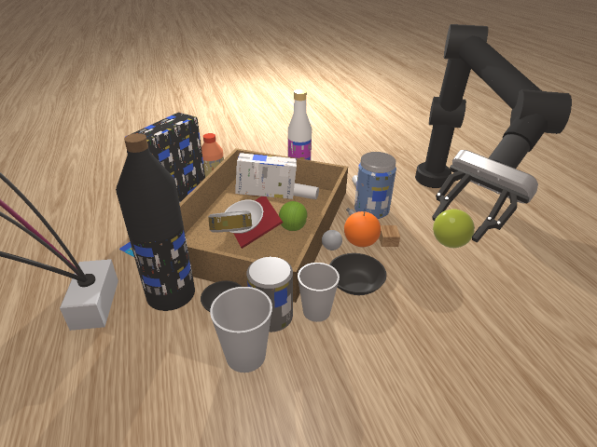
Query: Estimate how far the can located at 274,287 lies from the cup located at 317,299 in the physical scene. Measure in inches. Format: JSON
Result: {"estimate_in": 3.2}
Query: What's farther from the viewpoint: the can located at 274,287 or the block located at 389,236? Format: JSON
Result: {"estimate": "block"}
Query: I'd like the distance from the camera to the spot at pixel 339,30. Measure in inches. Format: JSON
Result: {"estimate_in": 102.1}
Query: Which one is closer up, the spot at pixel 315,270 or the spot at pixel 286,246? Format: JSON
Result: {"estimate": "spot at pixel 315,270"}
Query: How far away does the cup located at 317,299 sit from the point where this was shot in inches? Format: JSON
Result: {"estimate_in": 27.5}
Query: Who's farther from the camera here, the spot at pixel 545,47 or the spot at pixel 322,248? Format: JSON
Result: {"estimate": "spot at pixel 545,47"}
